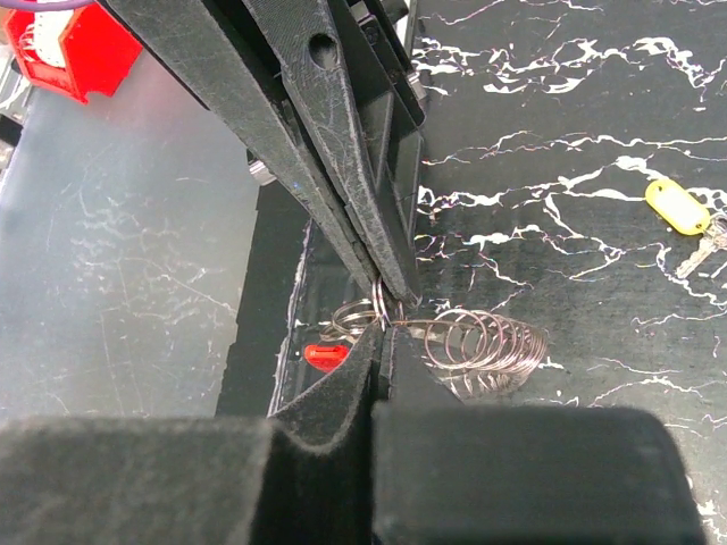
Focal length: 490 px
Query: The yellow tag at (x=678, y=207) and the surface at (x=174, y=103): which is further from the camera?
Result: The surface at (x=174, y=103) is deeper.
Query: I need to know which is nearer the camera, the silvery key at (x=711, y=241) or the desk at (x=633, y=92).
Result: The nearer one is the silvery key.
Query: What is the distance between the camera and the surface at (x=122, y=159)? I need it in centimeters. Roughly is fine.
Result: Roughly 57 cm.
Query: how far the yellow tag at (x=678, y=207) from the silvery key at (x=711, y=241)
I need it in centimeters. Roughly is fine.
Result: roughly 3 cm
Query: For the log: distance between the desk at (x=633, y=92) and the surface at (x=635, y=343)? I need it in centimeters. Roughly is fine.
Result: About 20 cm.
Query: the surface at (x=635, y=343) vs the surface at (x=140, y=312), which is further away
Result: That's the surface at (x=140, y=312).
